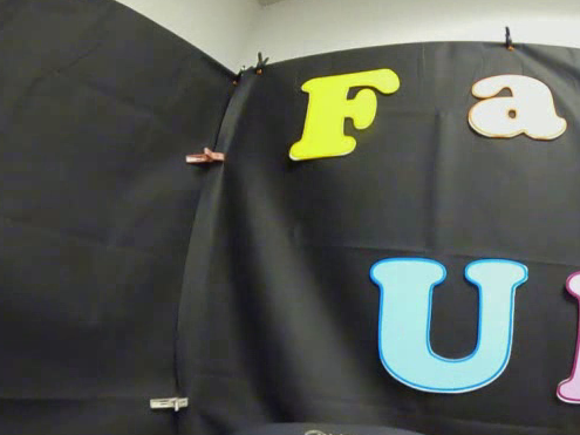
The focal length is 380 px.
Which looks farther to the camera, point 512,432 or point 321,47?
point 321,47

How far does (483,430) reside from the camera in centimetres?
53.7

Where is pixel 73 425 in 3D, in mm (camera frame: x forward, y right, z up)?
(599, -513, -446)

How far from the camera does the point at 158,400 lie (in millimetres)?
788

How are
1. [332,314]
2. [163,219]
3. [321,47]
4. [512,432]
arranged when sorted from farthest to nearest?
[321,47] → [163,219] → [332,314] → [512,432]

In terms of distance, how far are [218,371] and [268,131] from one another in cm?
77.4

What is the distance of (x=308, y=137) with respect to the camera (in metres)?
1.031

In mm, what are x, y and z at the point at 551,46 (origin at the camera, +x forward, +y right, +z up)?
(769, 658, 614)

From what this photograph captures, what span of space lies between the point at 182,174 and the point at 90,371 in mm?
621

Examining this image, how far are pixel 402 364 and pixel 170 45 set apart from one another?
120.8 centimetres

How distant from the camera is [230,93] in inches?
48.68

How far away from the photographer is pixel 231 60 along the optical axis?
148.4cm

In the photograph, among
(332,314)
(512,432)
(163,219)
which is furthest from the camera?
(163,219)

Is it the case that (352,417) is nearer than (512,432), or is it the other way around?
(512,432)

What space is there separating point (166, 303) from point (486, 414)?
2.642 ft

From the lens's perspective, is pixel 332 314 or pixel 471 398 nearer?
pixel 471 398

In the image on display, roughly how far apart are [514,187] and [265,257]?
61.3cm

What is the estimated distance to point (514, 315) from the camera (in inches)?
23.89

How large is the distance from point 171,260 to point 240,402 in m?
0.442

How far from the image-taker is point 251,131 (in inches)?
45.56

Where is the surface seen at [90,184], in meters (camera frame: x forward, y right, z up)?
(0.799, -0.474, 0.114)

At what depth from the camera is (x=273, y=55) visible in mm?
1387

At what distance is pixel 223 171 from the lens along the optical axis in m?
1.109
